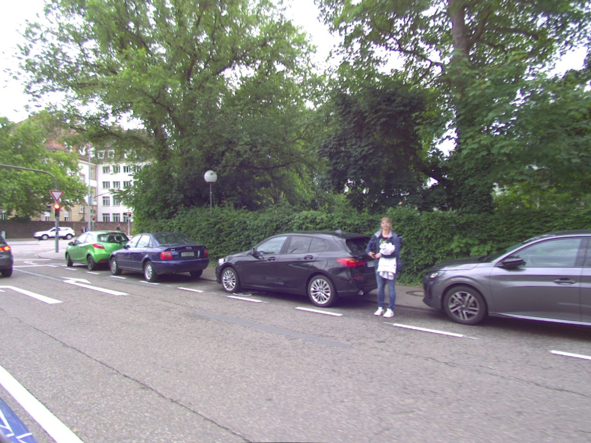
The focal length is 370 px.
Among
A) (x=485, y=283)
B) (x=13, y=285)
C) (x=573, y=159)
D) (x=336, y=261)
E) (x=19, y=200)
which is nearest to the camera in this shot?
(x=485, y=283)

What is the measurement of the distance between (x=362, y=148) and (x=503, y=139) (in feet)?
12.1

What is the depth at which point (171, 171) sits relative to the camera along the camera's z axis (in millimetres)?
19262

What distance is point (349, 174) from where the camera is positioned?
1124cm

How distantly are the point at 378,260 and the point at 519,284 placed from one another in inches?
81.3

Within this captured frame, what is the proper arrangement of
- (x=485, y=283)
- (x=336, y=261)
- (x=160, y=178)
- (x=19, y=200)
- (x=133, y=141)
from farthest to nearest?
(x=19, y=200)
(x=133, y=141)
(x=160, y=178)
(x=336, y=261)
(x=485, y=283)

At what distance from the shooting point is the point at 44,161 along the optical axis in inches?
2056

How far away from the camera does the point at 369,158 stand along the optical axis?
10.1m

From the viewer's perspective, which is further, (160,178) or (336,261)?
(160,178)

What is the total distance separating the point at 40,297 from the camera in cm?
799

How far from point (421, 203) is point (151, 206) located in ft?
42.0

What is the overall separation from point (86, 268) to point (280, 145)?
340 inches

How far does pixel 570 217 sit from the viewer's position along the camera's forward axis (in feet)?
24.7

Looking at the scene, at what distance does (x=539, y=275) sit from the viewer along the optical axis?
5.23m

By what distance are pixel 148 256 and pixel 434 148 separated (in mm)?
10350

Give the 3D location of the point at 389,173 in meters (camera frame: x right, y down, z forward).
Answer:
(3.34, -1.65, 13.19)

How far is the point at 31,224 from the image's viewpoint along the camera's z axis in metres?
49.8

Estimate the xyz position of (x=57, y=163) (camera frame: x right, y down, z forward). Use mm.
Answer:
(-34829, -8212, 52905)

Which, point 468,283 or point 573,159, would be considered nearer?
point 468,283

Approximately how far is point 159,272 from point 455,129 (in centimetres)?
816

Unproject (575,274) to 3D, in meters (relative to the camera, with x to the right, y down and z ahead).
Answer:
(3.68, 0.68, 4.95)

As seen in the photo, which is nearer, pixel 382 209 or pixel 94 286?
pixel 94 286

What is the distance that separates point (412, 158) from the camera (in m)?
10.8
